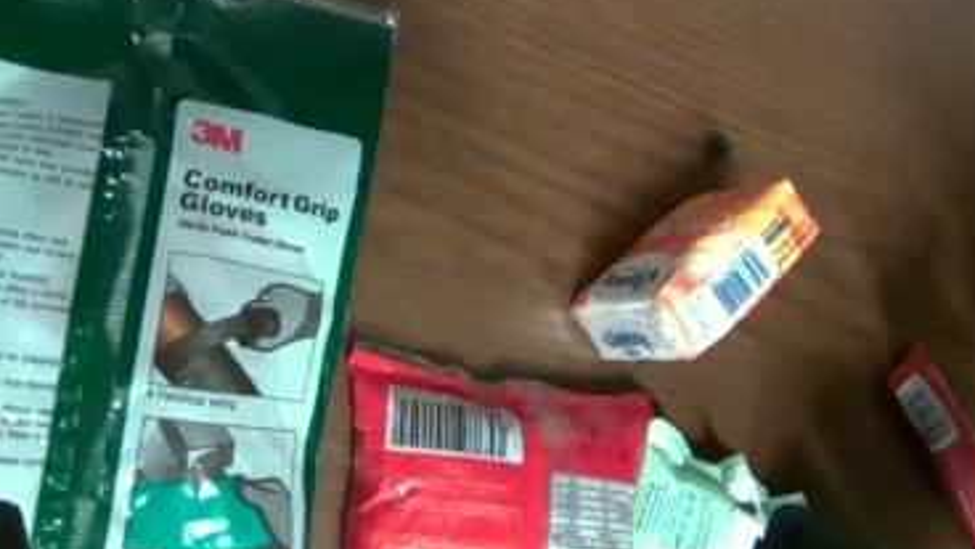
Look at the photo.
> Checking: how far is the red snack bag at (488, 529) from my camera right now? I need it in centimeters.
26.0 cm
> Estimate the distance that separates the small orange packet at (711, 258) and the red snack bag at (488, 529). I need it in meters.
0.113 m
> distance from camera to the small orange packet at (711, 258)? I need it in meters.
0.281 m
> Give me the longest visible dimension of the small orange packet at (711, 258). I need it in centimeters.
8.7 cm
